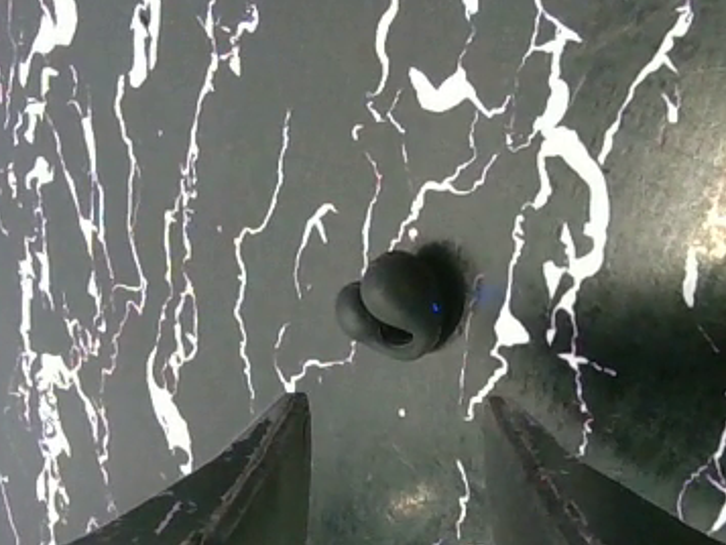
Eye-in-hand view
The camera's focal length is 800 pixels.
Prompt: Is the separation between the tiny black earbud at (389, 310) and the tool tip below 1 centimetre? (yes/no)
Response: No.

